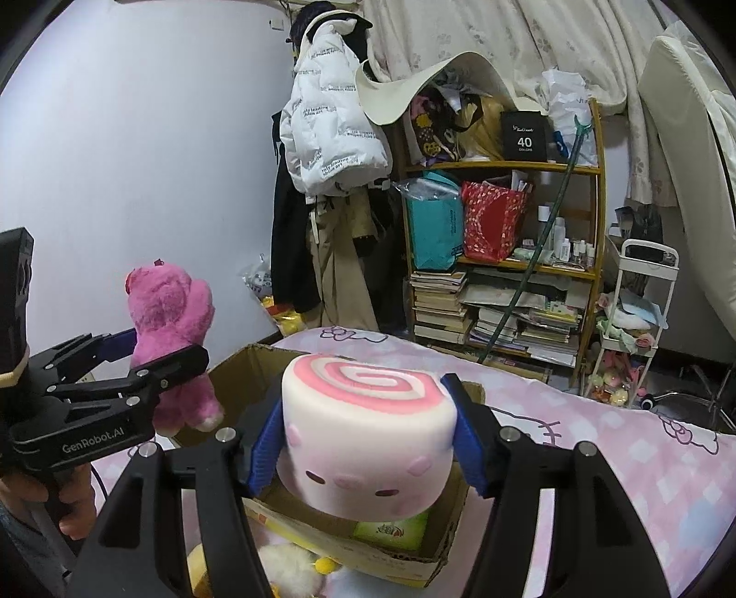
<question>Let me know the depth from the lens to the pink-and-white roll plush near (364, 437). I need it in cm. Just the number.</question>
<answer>7.7</answer>
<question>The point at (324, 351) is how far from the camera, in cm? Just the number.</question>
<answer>49.2</answer>
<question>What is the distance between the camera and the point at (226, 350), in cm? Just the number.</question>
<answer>114.9</answer>
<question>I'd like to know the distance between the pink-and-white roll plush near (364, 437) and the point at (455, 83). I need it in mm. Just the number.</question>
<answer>1035</answer>
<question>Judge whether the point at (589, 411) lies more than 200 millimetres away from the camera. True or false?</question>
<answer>True.</answer>
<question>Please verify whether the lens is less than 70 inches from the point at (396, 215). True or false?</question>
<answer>True.</answer>
